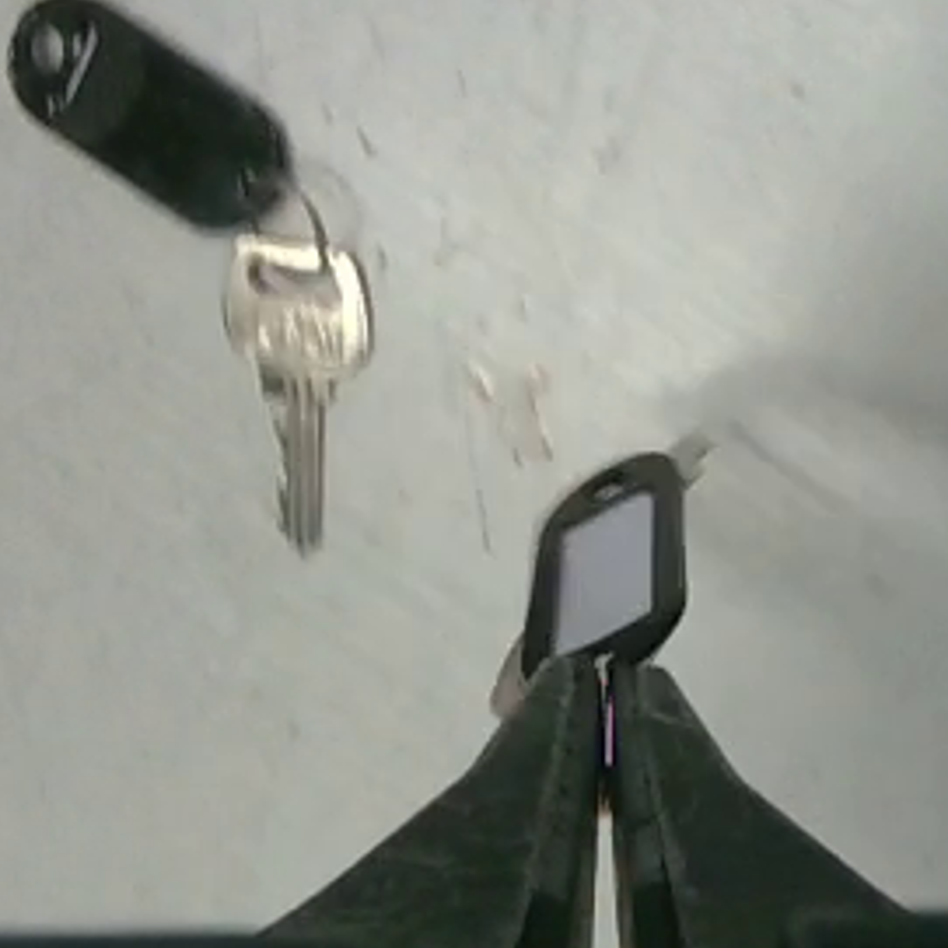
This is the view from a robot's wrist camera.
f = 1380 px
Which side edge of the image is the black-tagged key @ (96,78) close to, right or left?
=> Left
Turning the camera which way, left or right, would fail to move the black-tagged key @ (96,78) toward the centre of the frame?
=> Right
